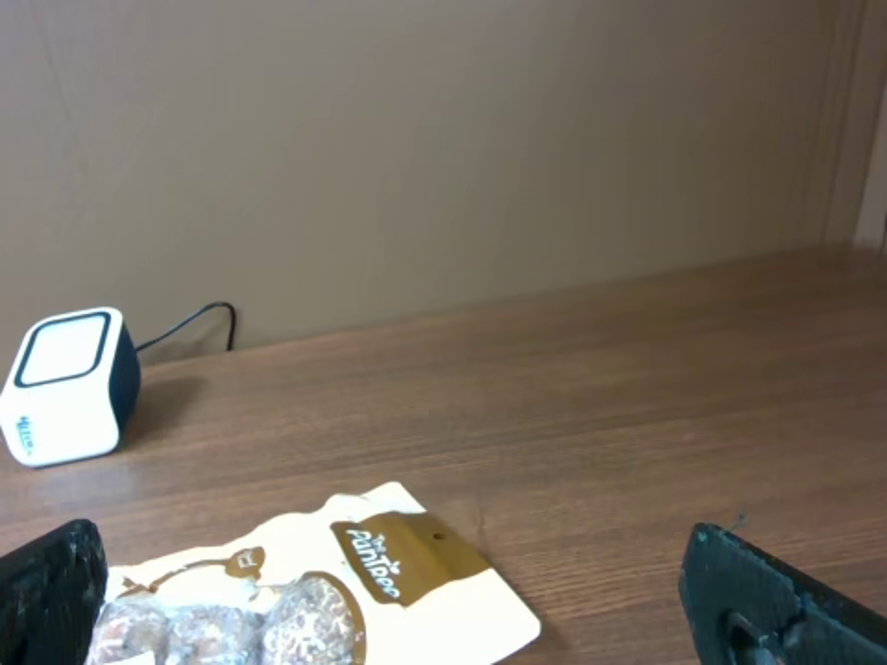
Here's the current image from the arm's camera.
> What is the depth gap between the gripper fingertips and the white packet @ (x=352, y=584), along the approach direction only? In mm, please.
142 millimeters.
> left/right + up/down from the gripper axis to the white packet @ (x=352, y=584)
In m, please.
0.021 meters left and 0.163 meters down.
